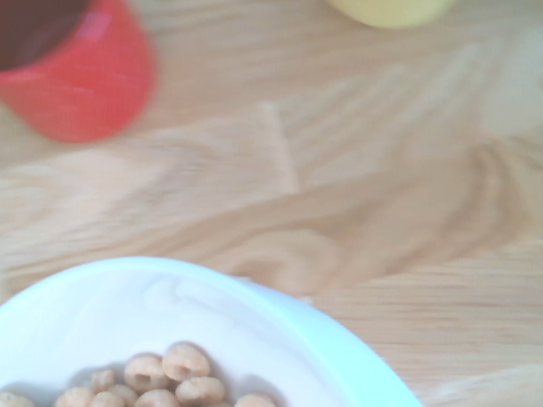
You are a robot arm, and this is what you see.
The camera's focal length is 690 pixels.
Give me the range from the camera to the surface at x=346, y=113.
Roughly 0.336 metres from the viewpoint.
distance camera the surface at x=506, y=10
Close to 0.341 metres.
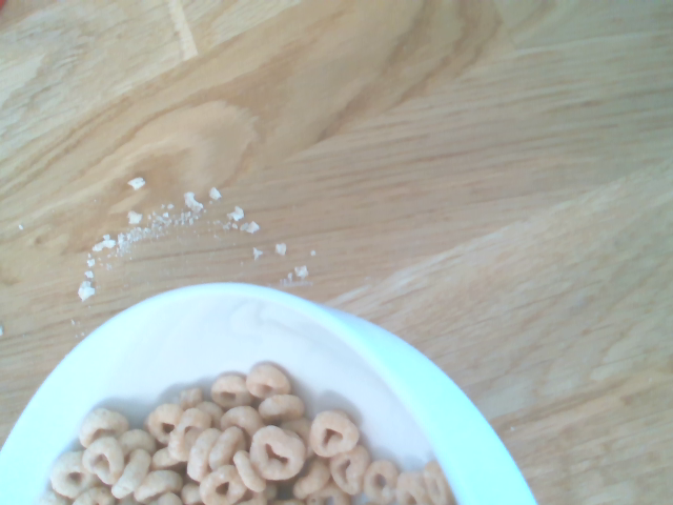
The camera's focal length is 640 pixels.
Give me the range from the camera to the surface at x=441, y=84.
Roughly 0.207 metres from the viewpoint.
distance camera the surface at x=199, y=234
Close to 0.219 metres.
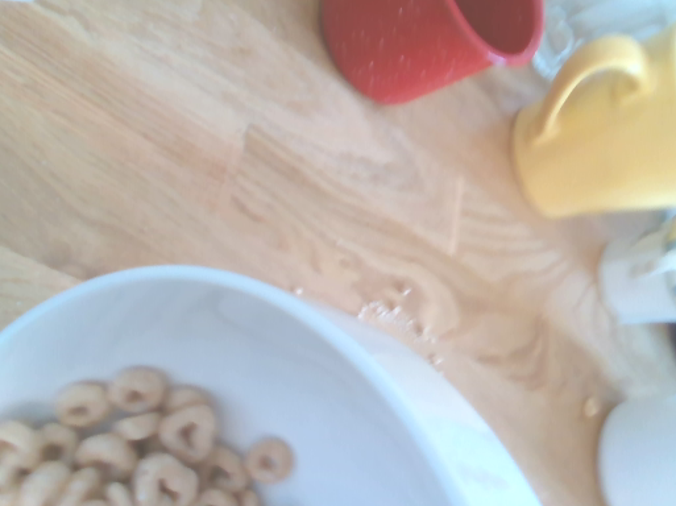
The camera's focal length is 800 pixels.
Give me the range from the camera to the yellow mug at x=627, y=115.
Roughly 0.429 metres from the viewpoint.
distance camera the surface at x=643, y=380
Close to 0.565 metres.
